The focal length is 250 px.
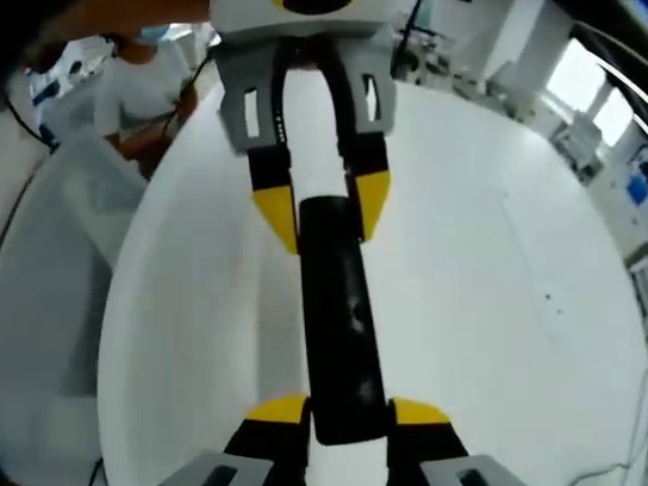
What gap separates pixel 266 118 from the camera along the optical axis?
0.12 m

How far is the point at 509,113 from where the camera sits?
1464mm

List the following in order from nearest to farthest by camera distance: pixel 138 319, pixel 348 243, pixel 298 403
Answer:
pixel 298 403
pixel 348 243
pixel 138 319

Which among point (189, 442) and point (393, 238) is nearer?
point (189, 442)

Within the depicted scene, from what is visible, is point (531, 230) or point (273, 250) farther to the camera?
point (531, 230)

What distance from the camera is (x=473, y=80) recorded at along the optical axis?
169.4 centimetres

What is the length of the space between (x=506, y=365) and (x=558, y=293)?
18.5 cm

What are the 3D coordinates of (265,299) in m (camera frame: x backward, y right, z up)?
(-0.235, -0.058, -0.054)

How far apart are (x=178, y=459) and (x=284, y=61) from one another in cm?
31.4

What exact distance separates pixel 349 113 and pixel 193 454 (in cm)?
28.7

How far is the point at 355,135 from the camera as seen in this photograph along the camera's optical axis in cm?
12.4

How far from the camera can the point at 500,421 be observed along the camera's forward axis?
16.9 cm

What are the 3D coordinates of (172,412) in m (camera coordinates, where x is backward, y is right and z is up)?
(-0.163, -0.147, -0.149)

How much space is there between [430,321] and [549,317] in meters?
0.21

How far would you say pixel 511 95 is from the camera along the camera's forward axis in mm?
1381

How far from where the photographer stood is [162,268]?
24.3 cm

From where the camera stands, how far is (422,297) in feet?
0.81

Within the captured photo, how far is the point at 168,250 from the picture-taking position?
0.26 metres

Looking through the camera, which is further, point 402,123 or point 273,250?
point 402,123

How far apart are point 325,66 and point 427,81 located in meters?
2.28

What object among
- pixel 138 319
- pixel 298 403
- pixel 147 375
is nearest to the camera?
pixel 298 403

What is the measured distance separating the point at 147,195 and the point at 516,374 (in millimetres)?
542

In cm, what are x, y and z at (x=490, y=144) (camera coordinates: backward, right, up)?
(-47.9, 38.8, 25.3)
